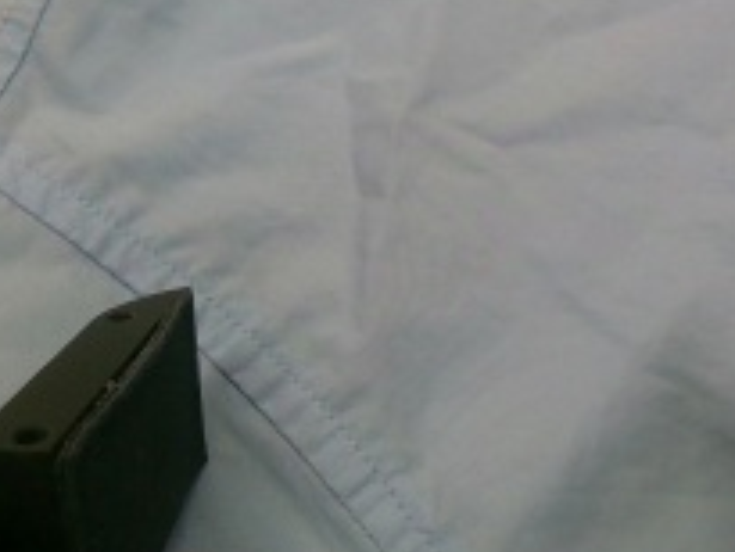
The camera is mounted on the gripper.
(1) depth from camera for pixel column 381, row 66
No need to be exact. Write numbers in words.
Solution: thirteen centimetres
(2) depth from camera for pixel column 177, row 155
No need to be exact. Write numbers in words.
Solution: twelve centimetres
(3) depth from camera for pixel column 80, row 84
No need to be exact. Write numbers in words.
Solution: thirteen centimetres
